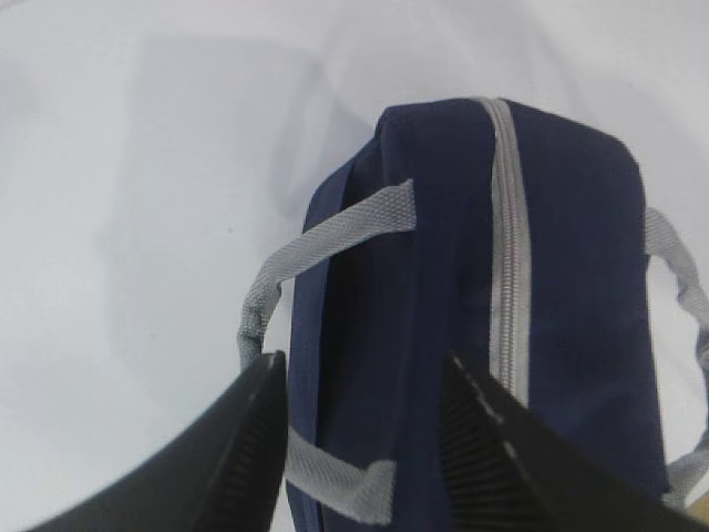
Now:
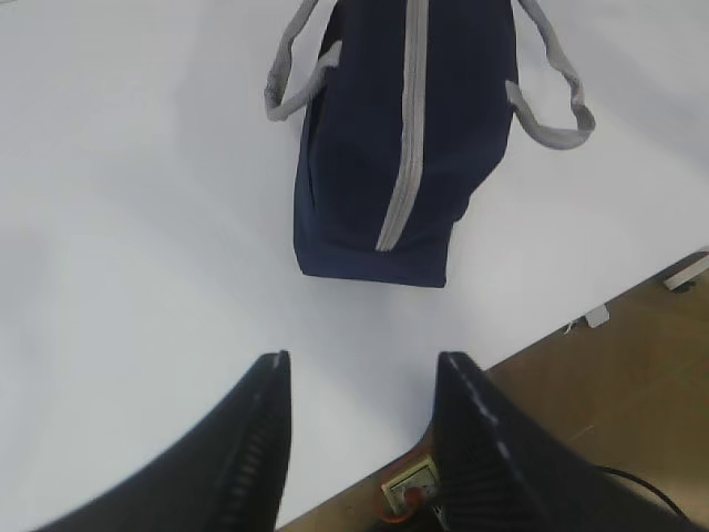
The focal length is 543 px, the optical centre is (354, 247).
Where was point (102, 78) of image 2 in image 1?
out of view
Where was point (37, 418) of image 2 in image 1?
out of view
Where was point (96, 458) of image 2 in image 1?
out of view
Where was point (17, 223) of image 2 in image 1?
out of view
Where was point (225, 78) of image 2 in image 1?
[178, 203]
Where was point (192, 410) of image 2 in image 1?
out of view
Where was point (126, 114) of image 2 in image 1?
[27, 283]
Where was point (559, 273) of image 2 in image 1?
hidden
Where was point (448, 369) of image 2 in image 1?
on the gripper
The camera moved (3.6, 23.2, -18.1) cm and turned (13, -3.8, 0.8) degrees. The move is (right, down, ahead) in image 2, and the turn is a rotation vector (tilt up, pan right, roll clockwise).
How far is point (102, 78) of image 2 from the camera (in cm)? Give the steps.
In image 1: out of view, so can't triangulate
Depth by eye: about 54.1 cm
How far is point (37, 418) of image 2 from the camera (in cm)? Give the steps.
In image 1: out of view, so can't triangulate
Depth by eye: about 40.4 cm
